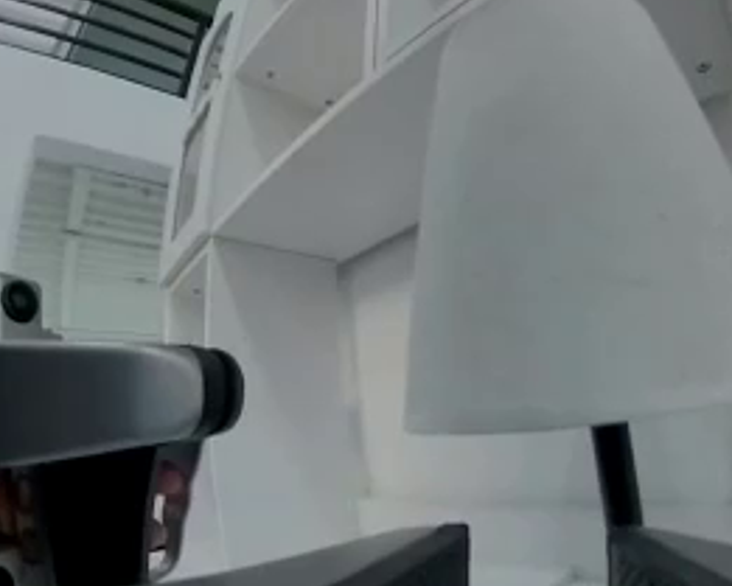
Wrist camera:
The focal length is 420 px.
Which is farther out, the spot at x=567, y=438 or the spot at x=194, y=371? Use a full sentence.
In this photo, of the spot at x=567, y=438 and the spot at x=194, y=371, the more distant one is the spot at x=567, y=438.
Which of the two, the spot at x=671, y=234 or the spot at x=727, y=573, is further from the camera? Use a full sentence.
Ranking the spot at x=671, y=234 and the spot at x=727, y=573 by depth, the farther comes out as the spot at x=671, y=234.
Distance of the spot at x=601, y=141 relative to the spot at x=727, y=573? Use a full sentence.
The spot at x=727, y=573 and the spot at x=601, y=141 sit about 122 mm from each other.
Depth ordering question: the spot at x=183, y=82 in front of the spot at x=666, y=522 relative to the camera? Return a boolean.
false
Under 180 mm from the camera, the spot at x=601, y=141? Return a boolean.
true
